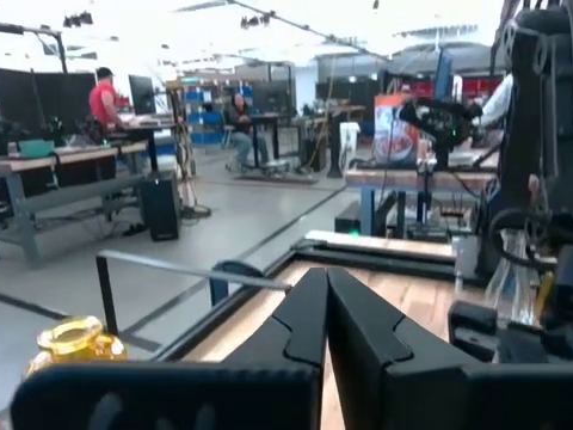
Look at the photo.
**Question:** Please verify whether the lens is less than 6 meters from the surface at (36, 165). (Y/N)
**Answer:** Y

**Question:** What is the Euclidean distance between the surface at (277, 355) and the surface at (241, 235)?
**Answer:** About 3.69 meters.

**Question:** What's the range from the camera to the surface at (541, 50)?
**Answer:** Somewhere near 0.41 meters.

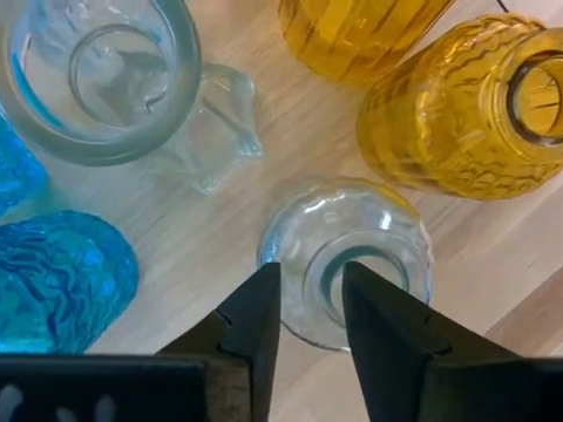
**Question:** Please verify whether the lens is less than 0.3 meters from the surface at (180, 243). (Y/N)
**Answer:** Y

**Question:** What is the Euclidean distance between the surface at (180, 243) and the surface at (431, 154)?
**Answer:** About 0.13 meters.

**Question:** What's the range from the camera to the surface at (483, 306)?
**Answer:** Somewhere near 0.26 meters.

